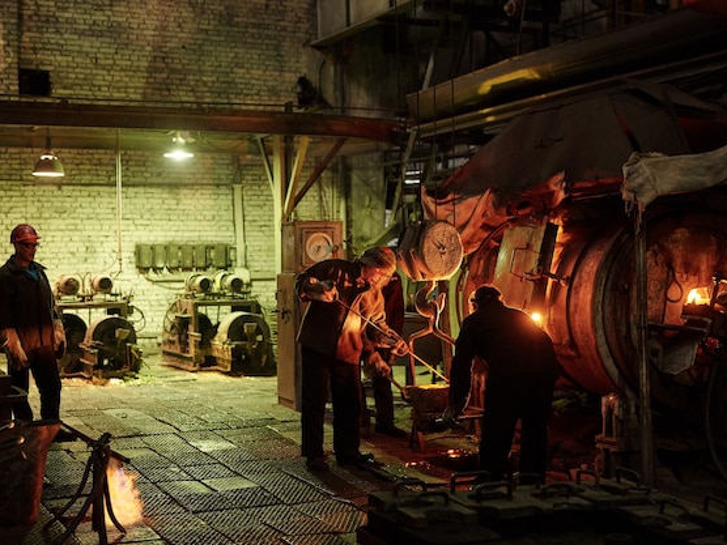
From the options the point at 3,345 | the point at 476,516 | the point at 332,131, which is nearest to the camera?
the point at 476,516

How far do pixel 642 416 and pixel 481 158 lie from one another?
13.0 ft

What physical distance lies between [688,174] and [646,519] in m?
4.42

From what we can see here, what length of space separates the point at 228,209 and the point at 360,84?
3.55m

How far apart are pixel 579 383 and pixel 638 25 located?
3.62m

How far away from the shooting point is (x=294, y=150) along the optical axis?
646 inches

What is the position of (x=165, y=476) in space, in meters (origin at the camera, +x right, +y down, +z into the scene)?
(-1.70, 1.76, 8.99)

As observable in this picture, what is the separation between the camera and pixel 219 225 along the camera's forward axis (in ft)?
65.5

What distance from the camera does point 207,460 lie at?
9.68m

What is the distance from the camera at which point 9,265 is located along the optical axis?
33.3 feet

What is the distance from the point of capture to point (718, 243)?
9.47 m

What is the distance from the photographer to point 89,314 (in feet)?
56.6

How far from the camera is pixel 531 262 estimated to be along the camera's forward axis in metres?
10.3

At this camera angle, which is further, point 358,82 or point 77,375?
point 358,82

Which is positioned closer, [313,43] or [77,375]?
[77,375]

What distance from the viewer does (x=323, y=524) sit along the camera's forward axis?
741 centimetres

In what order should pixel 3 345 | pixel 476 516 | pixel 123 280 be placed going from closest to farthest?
pixel 476 516 → pixel 3 345 → pixel 123 280

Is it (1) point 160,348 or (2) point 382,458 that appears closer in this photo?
(2) point 382,458

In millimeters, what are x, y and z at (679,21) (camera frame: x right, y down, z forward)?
(2999, -2384, 9907)

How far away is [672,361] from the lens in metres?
9.06

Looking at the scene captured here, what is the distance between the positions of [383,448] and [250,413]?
2.60 metres

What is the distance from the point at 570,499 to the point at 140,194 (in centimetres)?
1595

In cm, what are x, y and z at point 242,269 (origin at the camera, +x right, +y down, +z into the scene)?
(-208, -5, 1799)
